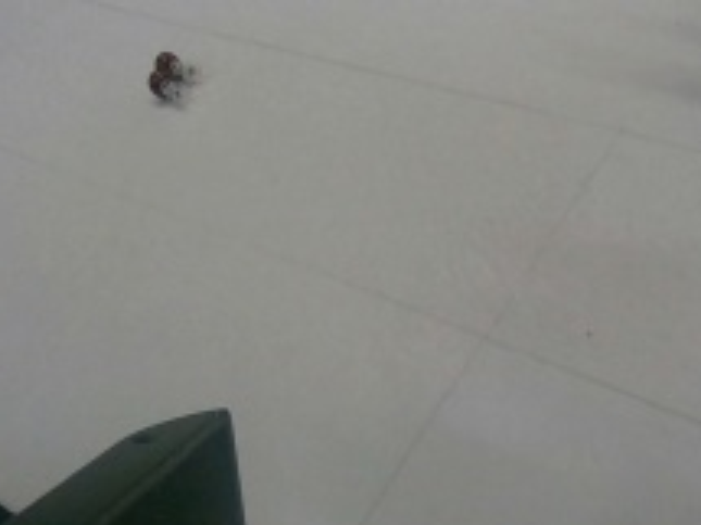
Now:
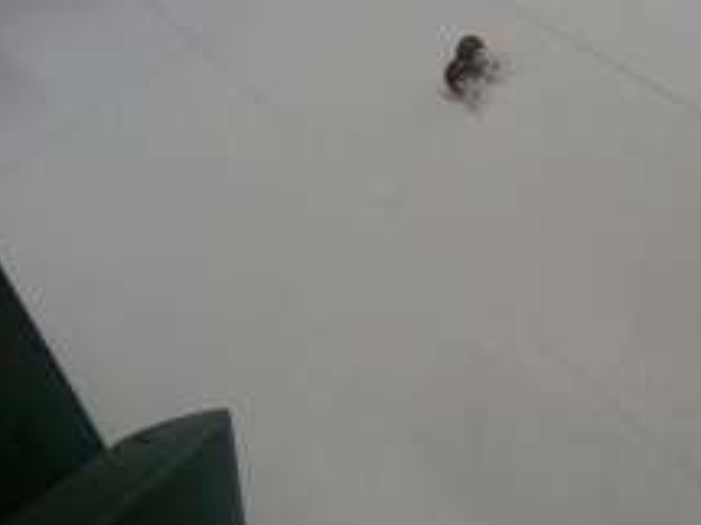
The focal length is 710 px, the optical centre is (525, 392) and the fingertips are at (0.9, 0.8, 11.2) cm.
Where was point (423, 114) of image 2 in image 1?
[140, 121]
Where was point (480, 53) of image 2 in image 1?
[176, 65]
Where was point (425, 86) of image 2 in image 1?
[136, 100]
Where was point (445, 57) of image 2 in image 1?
[145, 72]
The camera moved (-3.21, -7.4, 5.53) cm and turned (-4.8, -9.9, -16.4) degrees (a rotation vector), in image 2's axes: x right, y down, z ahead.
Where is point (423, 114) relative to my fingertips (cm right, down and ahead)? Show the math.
Match in image 1: (140, 121)
Lens distortion: small
Corrected for the turn = (140, 121) rotated by (4.8, 9.9, 16.4) degrees = (368, -8)
Disparity in y = -8 − 114 = -122 px
Pixels from centre = -8 − 392 = -400 px
Depth = (focal length × move down − pixels from centre × move ahead) ÷ disparity = (710 × (-7.4) − (-400) × 5.53) ÷ (-122) = (-5254 − (-2212)) ÷ (-122) = -3042 ÷ (-122) = 24.9 cm
Right of the camera = (x − centre x) × depth ÷ focal length = (423 − 525) × 24.9 ÷ 710 = -3.6 cm
Down from the camera = (y − centre y) × depth ÷ focal length = (114 − 392) × 24.9 ÷ 710 = -9.7 cm
Offset = (right, down, depth) − fingertips = (-3.6, -9.7, 24.9) − (0.9, 0.8, 11.2) = (-4.5, -10.5, 13.7) cm
Between the fingers? no
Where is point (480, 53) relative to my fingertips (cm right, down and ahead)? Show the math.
Match in image 1: (176, 65)
Lens distortion: small
Corrected for the turn = (176, 65) rotated by (4.8, 9.9, 16.4) degrees = (415, -57)
Disparity in y = -57 − 53 = -110 px
Pixels from centre = -57 − 392 = -449 px
Depth = (focal length × move down − pixels from centre × move ahead) ÷ disparity = (710 × (-7.4) − (-449) × 5.53) ÷ (-110) = (-5254 − (-2482.97)) ÷ (-110) = -2771.03 ÷ (-110) = 25.2 cm
Right of the camera = (x − centre x) × depth ÷ focal length = (480 − 525) × 25.2 ÷ 710 = -1.6 cm
Down from the camera = (y − centre y) × depth ÷ focal length = (53 − 392) × 25.2 ÷ 710 = -12.0 cm
Offset = (right, down, depth) − fingertips = (-1.6, -12.0, 25.2) − (0.9, 0.8, 11.2) = (-2.5, -12.8, 14.0) cm
Between the fingers? no
